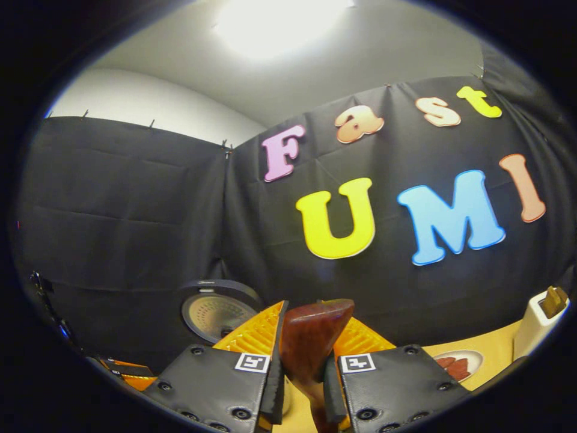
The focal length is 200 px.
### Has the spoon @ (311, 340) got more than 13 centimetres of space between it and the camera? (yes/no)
no

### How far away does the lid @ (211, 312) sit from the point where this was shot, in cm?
33.3 centimetres

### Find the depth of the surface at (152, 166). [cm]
80.2 centimetres

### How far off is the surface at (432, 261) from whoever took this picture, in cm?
46.8 centimetres

